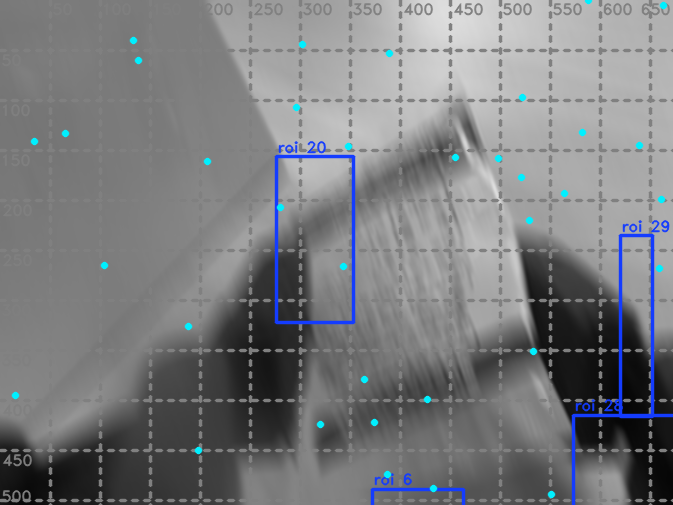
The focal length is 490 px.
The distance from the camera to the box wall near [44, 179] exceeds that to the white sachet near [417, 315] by 2.7 cm.
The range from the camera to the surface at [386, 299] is 8.7 cm.
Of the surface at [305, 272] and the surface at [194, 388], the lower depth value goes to the surface at [194, 388].
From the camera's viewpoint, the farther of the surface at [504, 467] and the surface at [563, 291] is the surface at [504, 467].
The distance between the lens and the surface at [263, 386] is 7.5 cm.
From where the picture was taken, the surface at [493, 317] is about 7.7 cm away.
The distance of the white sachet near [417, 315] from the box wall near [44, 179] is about 8.6 cm.
